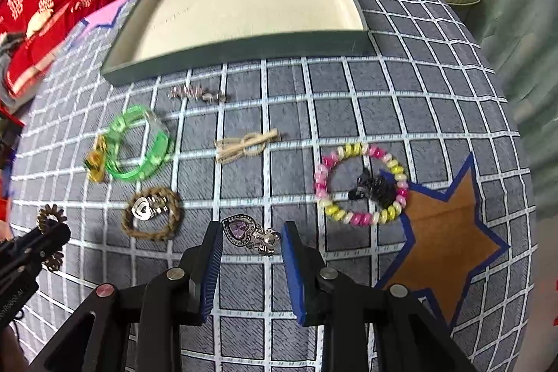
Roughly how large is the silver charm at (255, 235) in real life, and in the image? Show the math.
True size ≈ 3.2 cm
Opposite edges: (221, 222), (275, 244)
Apparent size = √((275 − 221)² + (244 − 222)²) = 58 px
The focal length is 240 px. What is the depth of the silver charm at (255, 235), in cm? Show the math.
Depth = focal length × true size / apparent size = 240 × 3.2 / 58 = 13.2 cm
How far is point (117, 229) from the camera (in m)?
0.190
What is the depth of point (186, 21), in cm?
25.5
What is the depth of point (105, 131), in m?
0.230
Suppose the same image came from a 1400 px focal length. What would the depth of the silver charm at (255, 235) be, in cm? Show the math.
Depth = focal length × true size / apparent size = 1400 × 3.2 / 58 = 77.2 cm
